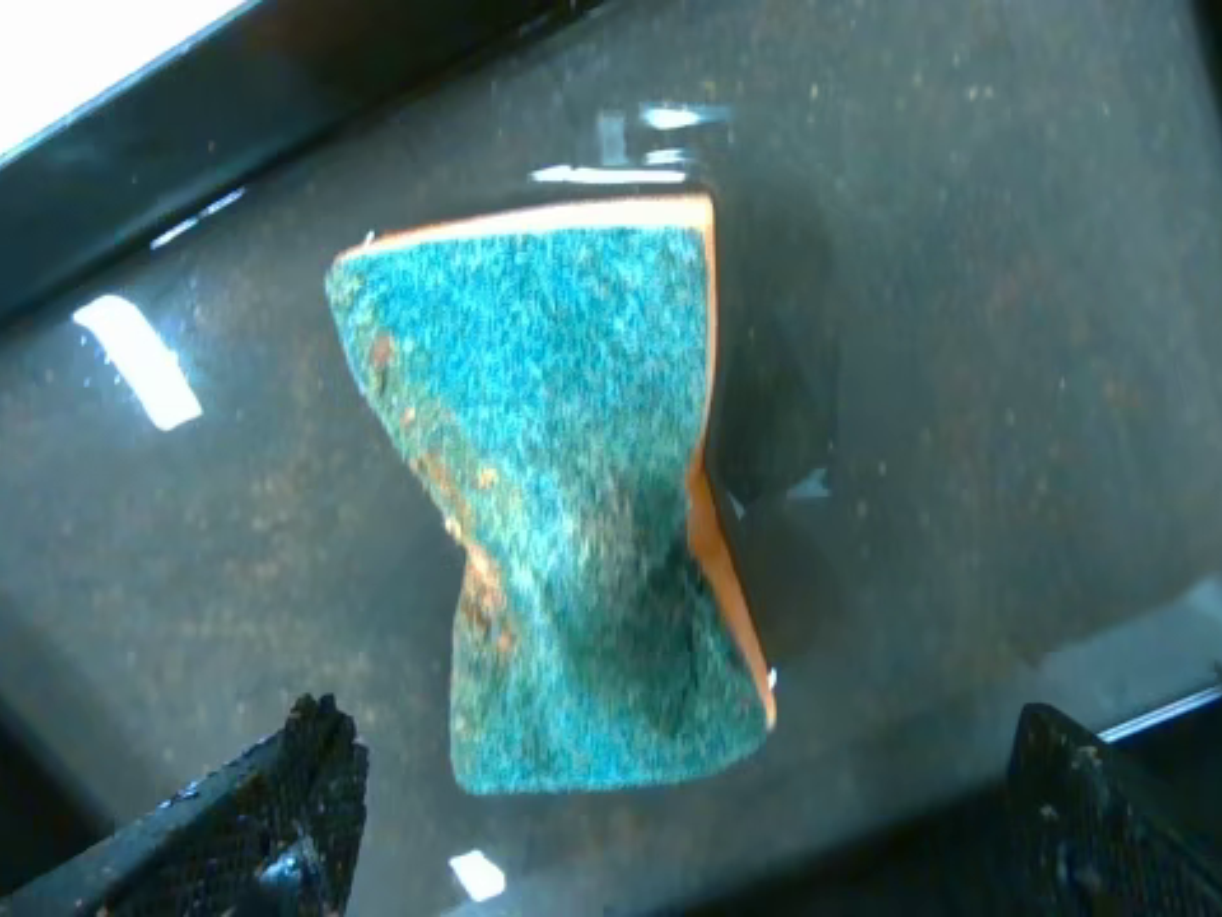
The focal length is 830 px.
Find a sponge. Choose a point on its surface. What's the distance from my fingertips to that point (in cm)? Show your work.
Where the fingertips would meet: pixel (678, 753), depth ~ 9.5 cm
Sponge: pixel (523, 317), depth ~ 11.6 cm
Forward = object depth - fingertip depth = 11.6 - 9.5 = 2.1 cm
Right of the fingertips ~ -2.2 cm
Down from the fingertips ~ -5.4 cm
Straight-line distance = sqrt(forward**2 + right**2 + down**2) = sqrt(2.1**2 + (-2.2)**2 + (-5.4)**2) = 6.2 cm
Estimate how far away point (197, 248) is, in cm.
14.2
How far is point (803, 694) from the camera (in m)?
0.170
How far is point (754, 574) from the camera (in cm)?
16.2
